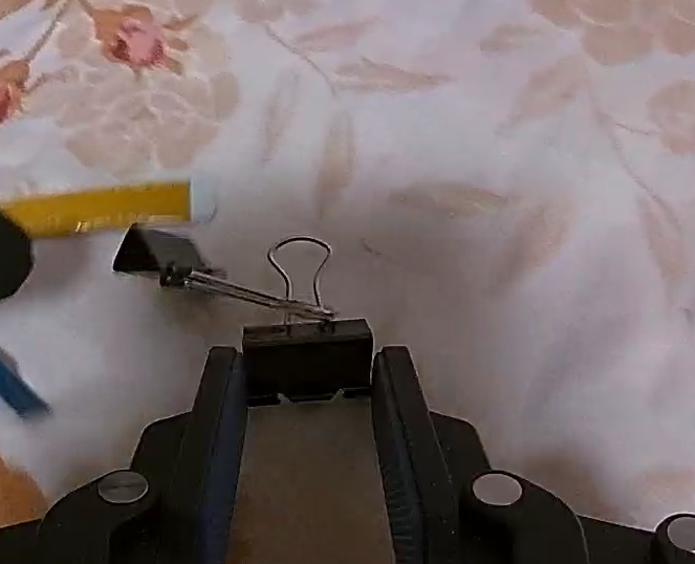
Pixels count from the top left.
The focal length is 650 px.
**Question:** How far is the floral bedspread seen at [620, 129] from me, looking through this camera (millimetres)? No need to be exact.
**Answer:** 145

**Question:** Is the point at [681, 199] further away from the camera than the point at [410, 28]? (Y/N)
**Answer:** N

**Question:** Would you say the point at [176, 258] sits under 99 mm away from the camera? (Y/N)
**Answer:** N

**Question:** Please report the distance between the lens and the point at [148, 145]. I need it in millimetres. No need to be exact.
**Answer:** 172

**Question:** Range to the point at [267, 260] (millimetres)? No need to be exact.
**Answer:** 150

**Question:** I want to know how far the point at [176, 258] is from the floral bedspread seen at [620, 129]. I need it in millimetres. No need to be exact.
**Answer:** 111

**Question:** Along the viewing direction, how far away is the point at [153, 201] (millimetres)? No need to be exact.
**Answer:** 160

